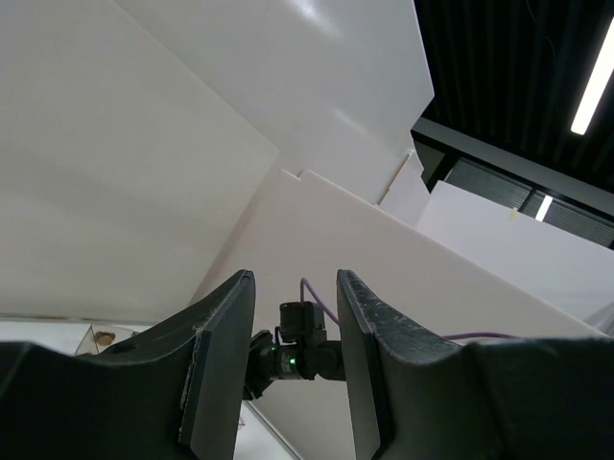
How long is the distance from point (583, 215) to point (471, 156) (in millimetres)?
1195

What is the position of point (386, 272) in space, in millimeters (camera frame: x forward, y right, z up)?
(857, 174, -85)

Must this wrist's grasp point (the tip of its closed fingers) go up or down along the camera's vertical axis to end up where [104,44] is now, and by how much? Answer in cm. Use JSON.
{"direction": "up", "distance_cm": 31.5}

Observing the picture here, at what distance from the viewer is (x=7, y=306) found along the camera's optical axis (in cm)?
67.0

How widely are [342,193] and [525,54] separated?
247.7 centimetres

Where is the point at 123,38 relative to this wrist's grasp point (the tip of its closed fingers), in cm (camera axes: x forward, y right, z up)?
(44.9, -29.4, 33.3)

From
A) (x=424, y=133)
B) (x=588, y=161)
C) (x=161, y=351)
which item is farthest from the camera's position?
(x=424, y=133)

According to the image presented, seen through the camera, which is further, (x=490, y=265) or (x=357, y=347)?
(x=490, y=265)

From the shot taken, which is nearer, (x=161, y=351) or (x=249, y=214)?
(x=161, y=351)

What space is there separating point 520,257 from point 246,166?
64.61 inches

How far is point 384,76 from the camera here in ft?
4.09

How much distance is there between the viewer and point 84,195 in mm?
674

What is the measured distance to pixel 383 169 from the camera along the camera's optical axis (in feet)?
5.33

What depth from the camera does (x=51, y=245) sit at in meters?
0.68

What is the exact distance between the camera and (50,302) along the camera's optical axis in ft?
2.39

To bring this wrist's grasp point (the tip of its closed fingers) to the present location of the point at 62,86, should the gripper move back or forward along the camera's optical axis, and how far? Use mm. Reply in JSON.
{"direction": "forward", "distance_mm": 416}

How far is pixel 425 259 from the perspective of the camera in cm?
83.4

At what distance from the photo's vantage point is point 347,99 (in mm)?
1158

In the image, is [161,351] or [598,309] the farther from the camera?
[598,309]

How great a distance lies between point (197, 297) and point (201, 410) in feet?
3.38

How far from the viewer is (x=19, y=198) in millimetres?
597

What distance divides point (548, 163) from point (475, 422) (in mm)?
4403

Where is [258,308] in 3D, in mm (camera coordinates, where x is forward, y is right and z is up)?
(967, -132, -187)

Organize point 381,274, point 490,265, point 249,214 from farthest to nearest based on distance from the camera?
point 490,265
point 249,214
point 381,274

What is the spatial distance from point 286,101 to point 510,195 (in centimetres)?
355.4

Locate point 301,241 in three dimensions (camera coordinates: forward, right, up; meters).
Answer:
(0.963, -0.021, -0.014)

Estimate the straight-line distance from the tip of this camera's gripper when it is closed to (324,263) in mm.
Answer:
776
